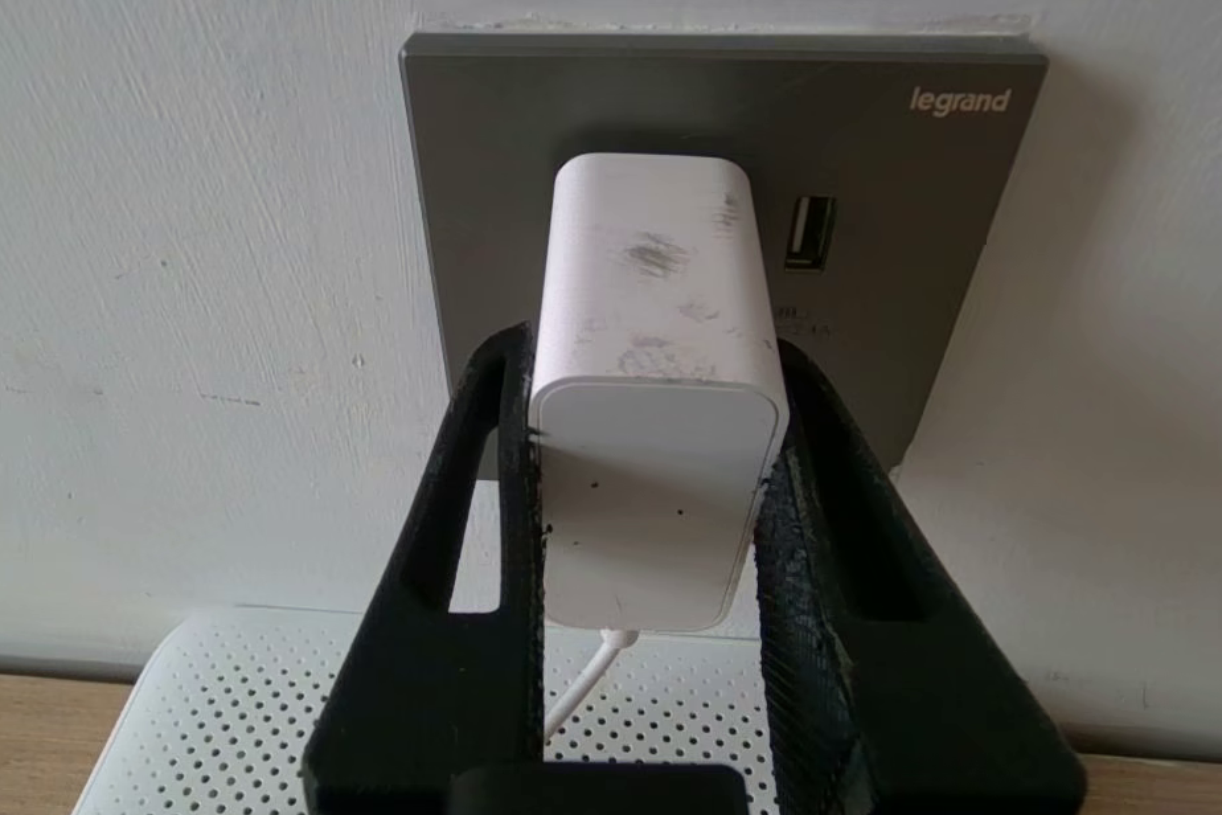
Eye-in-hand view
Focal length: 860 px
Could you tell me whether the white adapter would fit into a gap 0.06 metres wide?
yes

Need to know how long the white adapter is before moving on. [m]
about 0.071 metres

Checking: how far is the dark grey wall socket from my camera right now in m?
about 0.120 metres

